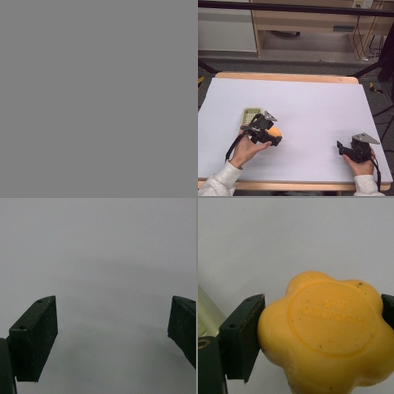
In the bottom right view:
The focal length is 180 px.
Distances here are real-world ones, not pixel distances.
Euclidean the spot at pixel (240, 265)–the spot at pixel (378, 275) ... 14.1 cm
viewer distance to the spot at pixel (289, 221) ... 20.0 cm
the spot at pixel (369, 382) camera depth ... 6.8 cm
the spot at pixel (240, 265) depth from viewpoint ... 18.6 cm
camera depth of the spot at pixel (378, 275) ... 17.7 cm
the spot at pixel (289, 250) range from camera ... 18.9 cm
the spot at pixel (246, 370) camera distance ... 7.2 cm
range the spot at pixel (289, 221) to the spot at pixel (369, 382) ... 18.1 cm
